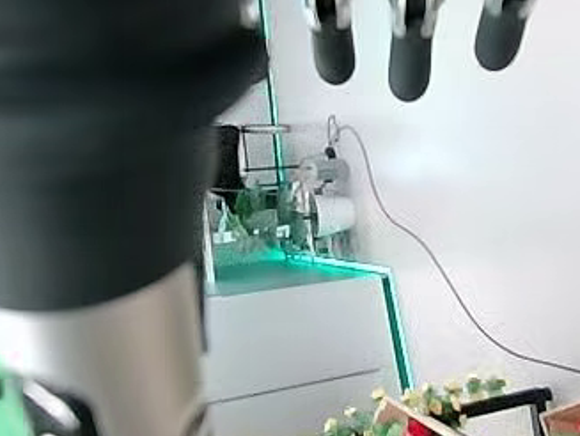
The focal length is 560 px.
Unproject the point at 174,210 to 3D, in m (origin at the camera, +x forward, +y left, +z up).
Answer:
(0.072, 0.014, 0.001)

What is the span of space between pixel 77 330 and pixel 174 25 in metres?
0.04

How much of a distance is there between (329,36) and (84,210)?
0.423 ft

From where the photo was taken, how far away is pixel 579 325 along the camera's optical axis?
1.19 meters

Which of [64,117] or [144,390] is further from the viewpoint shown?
[144,390]

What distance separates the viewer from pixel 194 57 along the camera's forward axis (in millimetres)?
61

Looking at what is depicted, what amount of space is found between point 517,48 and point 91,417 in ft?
0.52

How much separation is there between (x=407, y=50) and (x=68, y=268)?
0.459 feet

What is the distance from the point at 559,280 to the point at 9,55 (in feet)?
4.45

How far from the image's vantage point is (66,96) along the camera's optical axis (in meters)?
0.06

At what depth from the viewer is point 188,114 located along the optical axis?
0.213 ft

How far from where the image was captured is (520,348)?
142.2 cm

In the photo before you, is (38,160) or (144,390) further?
(144,390)

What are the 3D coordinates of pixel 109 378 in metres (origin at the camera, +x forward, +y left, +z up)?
(0.081, 0.025, -0.022)

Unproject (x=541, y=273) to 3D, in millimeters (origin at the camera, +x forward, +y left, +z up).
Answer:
(1300, -604, -134)

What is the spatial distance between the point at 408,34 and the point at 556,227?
120.1 centimetres

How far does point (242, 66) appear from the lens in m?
0.07

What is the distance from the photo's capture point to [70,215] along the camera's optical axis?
66 millimetres

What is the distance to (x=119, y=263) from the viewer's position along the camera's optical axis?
7.2cm

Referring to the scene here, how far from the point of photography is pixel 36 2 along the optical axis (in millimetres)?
52

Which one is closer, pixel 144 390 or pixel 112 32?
pixel 112 32
